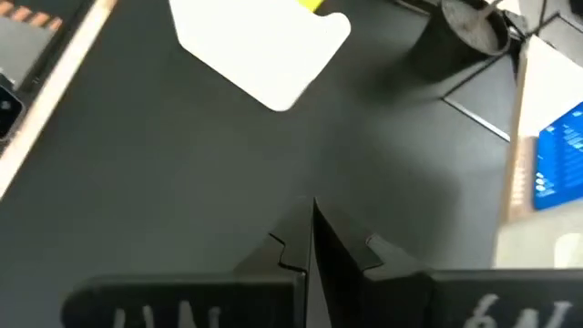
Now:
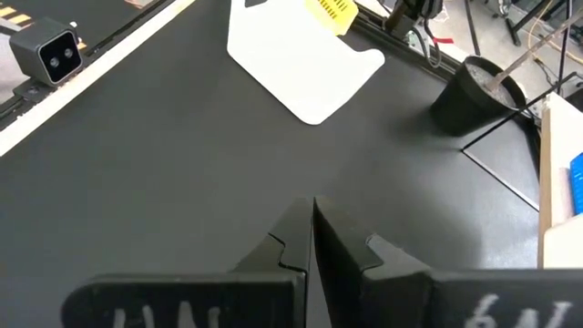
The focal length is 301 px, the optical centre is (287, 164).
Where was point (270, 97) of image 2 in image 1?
[233, 88]
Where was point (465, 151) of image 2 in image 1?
[446, 99]
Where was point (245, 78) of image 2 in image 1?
[203, 71]
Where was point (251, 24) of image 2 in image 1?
[194, 15]
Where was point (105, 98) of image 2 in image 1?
[62, 136]
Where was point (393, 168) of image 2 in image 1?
[370, 137]
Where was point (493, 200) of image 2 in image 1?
[474, 148]
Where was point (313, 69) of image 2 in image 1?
[271, 58]
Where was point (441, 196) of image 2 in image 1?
[421, 156]
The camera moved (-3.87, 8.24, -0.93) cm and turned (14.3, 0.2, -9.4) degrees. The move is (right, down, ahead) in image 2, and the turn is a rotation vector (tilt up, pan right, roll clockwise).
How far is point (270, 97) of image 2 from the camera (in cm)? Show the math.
Match in image 1: (233, 88)
Lens distortion: small
Without the rotation = (233, 88) rotated by (-14.3, -0.2, 9.4) degrees = (240, 157)
Parallax in y = 157 − 97 = 60 px
Pixels from centre = 157 − 164 = -7 px
Depth = (focal length × move down − pixels from centre × move ahead) / parallax = (301 × 8.24 − (-7) × (-0.93)) / 60 = (2480.24 − 6.51) / 60 = 2473.73 / 60 = 41.2 cm
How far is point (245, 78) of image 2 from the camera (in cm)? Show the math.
Match in image 1: (203, 71)
Lens distortion: small
Without the rotation = (203, 71) rotated by (-14.3, -0.2, 9.4) degrees = (216, 137)
Parallax in y = 137 − 78 = 59 px
Pixels from centre = 137 − 164 = -27 px
Depth = (focal length × move down − pixels from centre × move ahead) / parallax = (301 × 8.24 − (-27) × (-0.93)) / 59 = (2480.24 − 25.11) / 59 = 2455.13 / 59 = 41.6 cm
